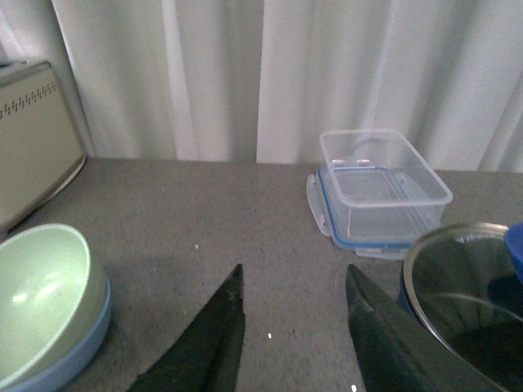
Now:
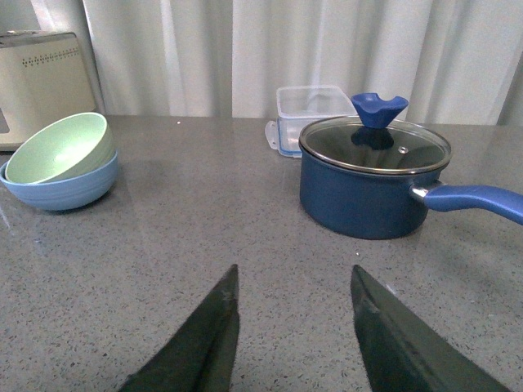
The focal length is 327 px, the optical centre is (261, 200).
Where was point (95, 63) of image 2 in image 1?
[79, 97]
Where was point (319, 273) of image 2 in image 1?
out of view
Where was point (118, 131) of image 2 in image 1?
[111, 190]
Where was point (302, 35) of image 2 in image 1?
[354, 64]
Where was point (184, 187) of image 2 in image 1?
hidden
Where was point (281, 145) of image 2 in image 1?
[335, 229]
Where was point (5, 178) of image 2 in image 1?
out of view
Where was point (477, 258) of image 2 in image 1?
out of view
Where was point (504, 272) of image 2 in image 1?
out of view
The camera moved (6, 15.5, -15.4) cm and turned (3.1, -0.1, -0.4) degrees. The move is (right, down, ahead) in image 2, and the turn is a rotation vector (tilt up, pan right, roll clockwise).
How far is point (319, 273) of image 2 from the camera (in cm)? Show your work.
Same point in image 1: out of view, so can't triangulate
Depth by eye: about 31.0 cm
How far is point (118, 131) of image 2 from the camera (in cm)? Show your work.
Same point in image 1: (111, 190)
Lens distortion: small
Corrected for the turn = (111, 190) rotated by (-3.1, 0.1, 0.4) degrees = (112, 207)
Disparity in y = 207 - 131 = 76 px
Pixels from centre = 207 - 200 = 7 px
Depth = (focal length * move down - pixels from centre * move ahead) / disparity = (327 * 15.5 - 7 * (-15.4)) / 76 = (5068.5 - (-107.8)) / 76 = 5176.3 / 76 = 68.1 cm
